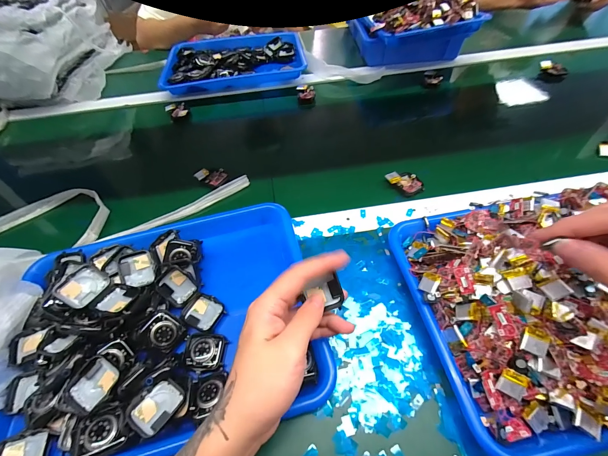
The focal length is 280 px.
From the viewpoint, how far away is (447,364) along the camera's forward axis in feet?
0.88

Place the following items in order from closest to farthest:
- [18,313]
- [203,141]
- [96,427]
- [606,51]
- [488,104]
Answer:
[96,427], [18,313], [606,51], [488,104], [203,141]

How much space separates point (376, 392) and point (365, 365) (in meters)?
0.03

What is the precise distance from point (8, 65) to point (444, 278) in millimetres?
845

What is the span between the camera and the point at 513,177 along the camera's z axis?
919mm

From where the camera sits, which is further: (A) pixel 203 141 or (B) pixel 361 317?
(A) pixel 203 141

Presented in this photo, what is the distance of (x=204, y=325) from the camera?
0.31m

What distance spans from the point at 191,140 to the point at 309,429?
236.6 centimetres

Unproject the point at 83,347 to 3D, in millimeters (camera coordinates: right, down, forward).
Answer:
(-217, 117, 275)

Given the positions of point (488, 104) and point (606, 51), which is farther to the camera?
point (488, 104)

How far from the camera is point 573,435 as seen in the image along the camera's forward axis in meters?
0.24

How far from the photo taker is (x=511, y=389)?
0.24 m

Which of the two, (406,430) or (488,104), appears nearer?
(406,430)

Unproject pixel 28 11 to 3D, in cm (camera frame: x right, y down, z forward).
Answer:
(-51.7, -40.6, 52.3)

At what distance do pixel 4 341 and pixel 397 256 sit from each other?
431 millimetres

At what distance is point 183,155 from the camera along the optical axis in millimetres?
2288

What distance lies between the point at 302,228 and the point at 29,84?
0.66 metres

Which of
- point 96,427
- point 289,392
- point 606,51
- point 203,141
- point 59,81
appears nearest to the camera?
point 289,392

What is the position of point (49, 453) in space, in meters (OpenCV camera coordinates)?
(-0.229, 0.202, 0.251)

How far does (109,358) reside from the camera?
0.28 meters

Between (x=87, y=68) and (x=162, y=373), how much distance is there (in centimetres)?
76.9

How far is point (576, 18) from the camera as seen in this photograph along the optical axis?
32.96 inches

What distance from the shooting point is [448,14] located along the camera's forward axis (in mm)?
565
